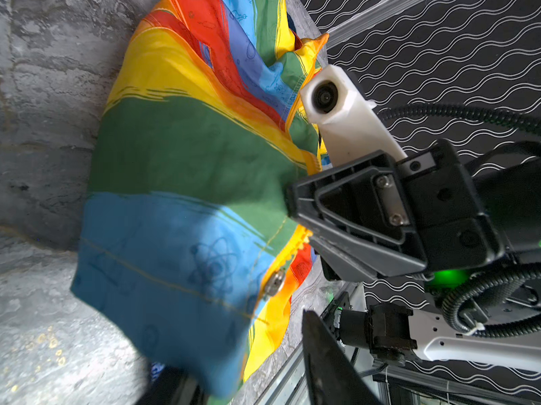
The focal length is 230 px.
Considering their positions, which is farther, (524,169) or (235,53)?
(235,53)

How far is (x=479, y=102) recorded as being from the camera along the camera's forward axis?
22.79 inches

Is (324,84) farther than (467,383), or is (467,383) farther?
(467,383)

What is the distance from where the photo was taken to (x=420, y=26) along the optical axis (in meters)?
0.645

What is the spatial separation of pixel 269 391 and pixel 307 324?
28.1cm

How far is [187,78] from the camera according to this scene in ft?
0.366

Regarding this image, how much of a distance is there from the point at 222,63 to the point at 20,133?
0.170 m

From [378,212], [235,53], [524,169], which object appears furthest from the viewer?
[235,53]

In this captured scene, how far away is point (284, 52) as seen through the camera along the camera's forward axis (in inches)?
13.22

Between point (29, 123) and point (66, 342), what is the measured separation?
0.417 feet

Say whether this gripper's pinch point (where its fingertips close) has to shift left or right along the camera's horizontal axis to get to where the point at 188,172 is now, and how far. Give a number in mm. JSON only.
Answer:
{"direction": "left", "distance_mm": 27}

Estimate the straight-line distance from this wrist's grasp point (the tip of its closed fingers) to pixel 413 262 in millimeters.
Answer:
78

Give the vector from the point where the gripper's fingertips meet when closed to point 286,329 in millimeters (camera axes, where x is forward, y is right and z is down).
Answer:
(223, 26, 116)

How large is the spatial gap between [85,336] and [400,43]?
2.967 feet

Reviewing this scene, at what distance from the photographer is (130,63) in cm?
11.6

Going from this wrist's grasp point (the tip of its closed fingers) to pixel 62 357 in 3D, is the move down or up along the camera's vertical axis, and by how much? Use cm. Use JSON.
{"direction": "down", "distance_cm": 4.1}

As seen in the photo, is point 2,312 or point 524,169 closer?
point 2,312

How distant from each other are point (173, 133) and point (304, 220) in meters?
0.066

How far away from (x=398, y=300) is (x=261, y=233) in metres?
0.774

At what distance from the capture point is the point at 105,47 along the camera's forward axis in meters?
0.168

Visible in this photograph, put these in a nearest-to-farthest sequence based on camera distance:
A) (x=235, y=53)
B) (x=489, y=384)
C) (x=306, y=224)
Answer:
(x=306, y=224) → (x=235, y=53) → (x=489, y=384)

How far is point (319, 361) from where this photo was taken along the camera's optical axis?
72 mm

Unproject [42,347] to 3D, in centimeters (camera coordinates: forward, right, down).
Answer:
(12.7, -13.1, 7.8)

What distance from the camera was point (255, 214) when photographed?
0.297ft

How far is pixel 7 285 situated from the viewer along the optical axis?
11.7cm

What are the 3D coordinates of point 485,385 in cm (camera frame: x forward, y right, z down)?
(61.0, 53.1, 42.5)

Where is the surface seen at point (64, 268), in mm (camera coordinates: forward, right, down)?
(138, -130, 39)
